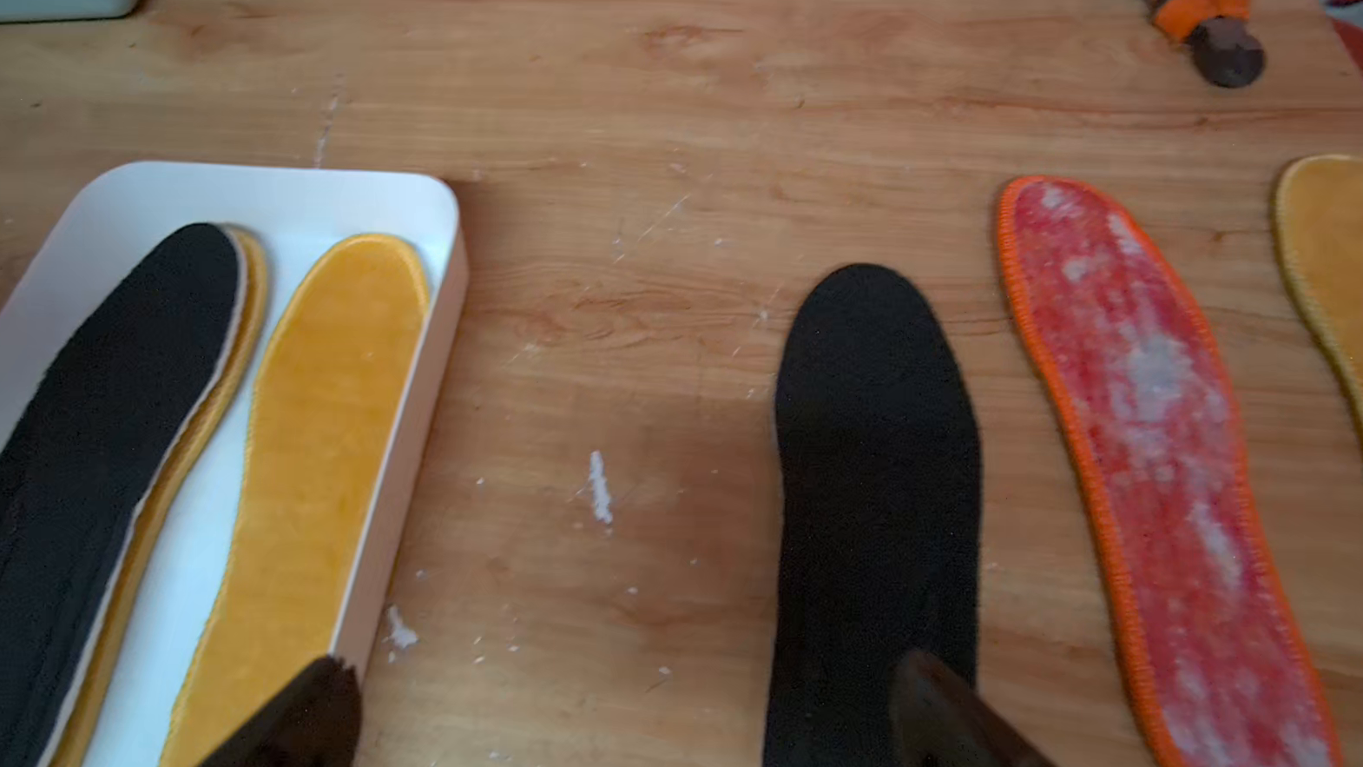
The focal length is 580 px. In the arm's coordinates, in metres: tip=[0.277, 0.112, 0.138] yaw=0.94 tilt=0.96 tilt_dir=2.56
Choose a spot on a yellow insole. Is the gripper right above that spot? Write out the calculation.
Yellow insole: at (328, 393)
Where the gripper would land: (647, 688)
Offset right in the image ≈ -0.135 m
Offset up in the image ≈ 0.103 m
Image right, in the arm's axes = (cos(yaw), sin(yaw)) = (cos(0.94), sin(0.94)) = (0.590, 0.808)
Image up, in the arm's axes = (-sin(yaw), cos(yaw)) = (-0.808, 0.590)
Move = offset right × image right + offset up × image up = -0.135 × (0.590, 0.808) + 0.103 × (-0.808, 0.590) = (-0.163, -0.048) m
New position = tip + move = (0.277, 0.112) + (-0.163, -0.048) = (0.114, 0.064) m
Length of the move = √((-0.163)² + (-0.048)²) = 0.170 m
Lined up (within 0.02 m)? 0.170 ≥ 0.02, so no
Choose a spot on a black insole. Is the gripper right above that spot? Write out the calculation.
Black insole: at (878, 436)
Where the gripper would land: (647, 688)
Offset right in the image ≈ 0.095 m
Offset up in the image ≈ 0.084 m
Image right, in the arm's axes = (cos(yaw), sin(yaw)) = (cos(0.94), sin(0.94)) = (0.590, 0.808)
Image up, in the arm's axes = (-sin(yaw), cos(yaw)) = (-0.808, 0.590)
Move = offset right × image right + offset up × image up = 0.095 × (0.590, 0.808) + 0.084 × (-0.808, 0.590) = (-0.012, 0.126) m
New position = tip + move = (0.277, 0.112) + (-0.012, 0.126) = (0.265, 0.238) m
Length of the move = √((-0.012)² + 0.126²) = 0.127 m
Lined up (within 0.02 m)? 0.127 ≥ 0.02, so no
